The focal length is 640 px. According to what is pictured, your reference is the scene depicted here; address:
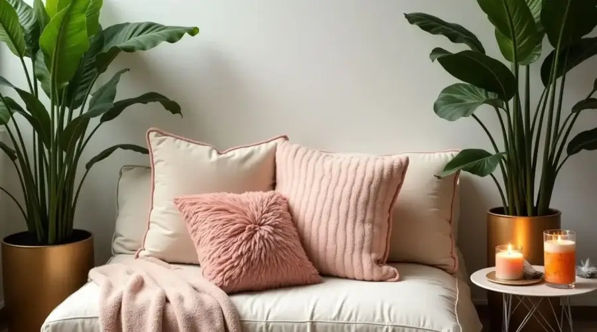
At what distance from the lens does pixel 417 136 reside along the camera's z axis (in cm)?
251

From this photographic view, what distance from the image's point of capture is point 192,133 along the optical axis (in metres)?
2.60

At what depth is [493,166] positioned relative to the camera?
6.88 feet

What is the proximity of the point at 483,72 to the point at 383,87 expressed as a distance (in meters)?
0.49

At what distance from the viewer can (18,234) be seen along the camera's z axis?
95.7 inches

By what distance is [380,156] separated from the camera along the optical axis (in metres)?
2.27

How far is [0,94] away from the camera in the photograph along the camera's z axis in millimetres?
2227

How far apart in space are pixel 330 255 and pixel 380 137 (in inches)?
26.6

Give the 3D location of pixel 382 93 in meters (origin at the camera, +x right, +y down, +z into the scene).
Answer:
(0.33, -0.28, 2.51)

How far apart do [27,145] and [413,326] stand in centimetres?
178

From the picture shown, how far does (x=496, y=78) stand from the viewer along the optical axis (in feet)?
6.93

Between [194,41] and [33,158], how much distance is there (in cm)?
80

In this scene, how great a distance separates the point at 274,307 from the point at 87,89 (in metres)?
1.14

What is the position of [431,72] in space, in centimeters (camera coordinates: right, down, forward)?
(51, -36, 248)

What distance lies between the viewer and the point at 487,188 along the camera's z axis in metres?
2.51

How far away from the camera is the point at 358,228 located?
2014 millimetres

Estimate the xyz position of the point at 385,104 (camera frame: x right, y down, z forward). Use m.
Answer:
(0.34, -0.24, 2.51)

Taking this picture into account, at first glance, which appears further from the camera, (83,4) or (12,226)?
(12,226)

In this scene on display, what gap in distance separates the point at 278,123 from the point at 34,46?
949 mm

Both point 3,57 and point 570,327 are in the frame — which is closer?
point 570,327

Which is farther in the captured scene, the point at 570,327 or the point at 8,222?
the point at 8,222
